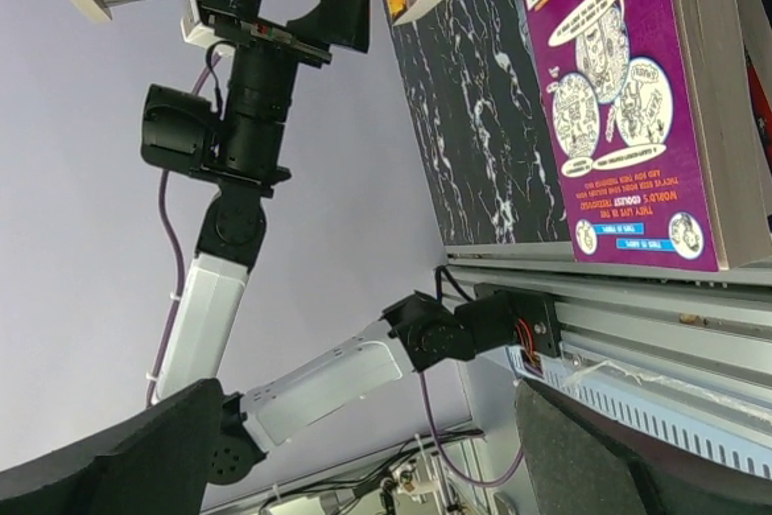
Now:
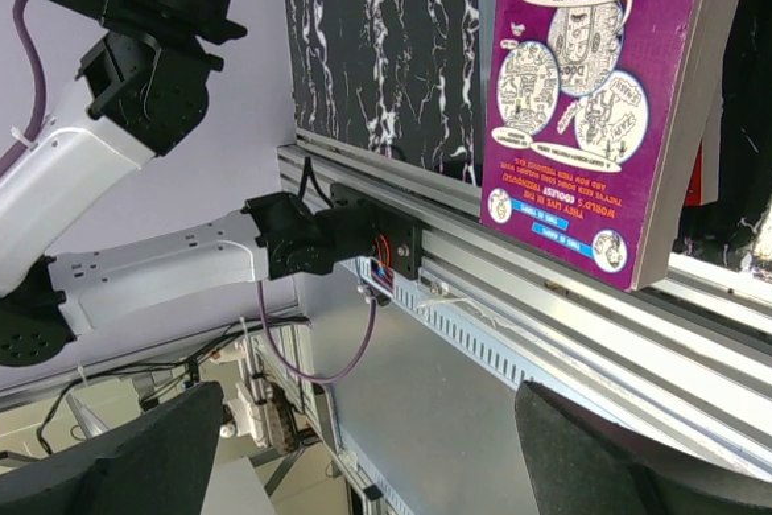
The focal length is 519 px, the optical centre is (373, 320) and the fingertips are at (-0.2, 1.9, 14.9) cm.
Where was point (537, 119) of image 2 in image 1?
[590, 139]
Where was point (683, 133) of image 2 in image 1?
[716, 89]
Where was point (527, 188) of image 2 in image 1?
[601, 207]
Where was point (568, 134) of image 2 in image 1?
[615, 138]
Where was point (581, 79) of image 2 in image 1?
[610, 84]
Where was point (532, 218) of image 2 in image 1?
[614, 235]
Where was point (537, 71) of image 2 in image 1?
[578, 98]
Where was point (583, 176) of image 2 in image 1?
[640, 171]
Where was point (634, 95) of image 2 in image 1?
[651, 73]
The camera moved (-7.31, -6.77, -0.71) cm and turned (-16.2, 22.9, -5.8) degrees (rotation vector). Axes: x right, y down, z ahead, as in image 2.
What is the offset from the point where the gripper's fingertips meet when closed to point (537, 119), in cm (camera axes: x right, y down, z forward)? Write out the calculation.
In image 1: (590, 139)
Lens distortion: small
With the camera's turn undone = (590, 139) rotated by (16.2, -22.9, 5.8) degrees = (409, -8)
Disparity in x = 409 − 537 = -128 px
Pixels from centre = 409 − 373 = 36 px
Depth = (focal length × move right − pixels from centre × move ahead) / disparity = (519 × (-7.31) − 36 × (-0.71)) / (-128) = (-3793.89 − (-25.56)) / (-128) = -3768.33 / (-128) = 29.4 cm
Right of the camera ≈ 9.4 cm
Down from the camera ≈ -11.5 cm
Offset = (right, down, depth) − fingertips = (9.4, -11.5, 29.4) − (-0.2, 1.9, 14.9) = (9.6, -13.4, 14.5) cm
Would closing now pinch that exact spot? no
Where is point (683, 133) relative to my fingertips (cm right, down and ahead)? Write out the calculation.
In image 1: (716, 89)
Lens distortion: small
With the camera's turn undone = (716, 89) rotated by (16.2, -22.9, 5.8) degrees = (526, -26)
Disparity in y = -26 − 133 = -159 px
Pixels from centre = -26 − 320 = -346 px
Depth = (focal length × move down − pixels from centre × move ahead) / disparity = (519 × (-6.77) − (-346) × (-0.71)) / (-159) = (-3513.63 − 245.66) / (-159) = -3759.29 / (-159) = 23.6 cm
Right of the camera ≈ 14.3 cm
Down from the camera ≈ -8.6 cm
Offset = (right, down, depth) − fingertips = (14.3, -8.6, 23.6) − (-0.2, 1.9, 14.9) = (14.5, -10.5, 8.7) cm
Would closing now pinch that exact spot? no
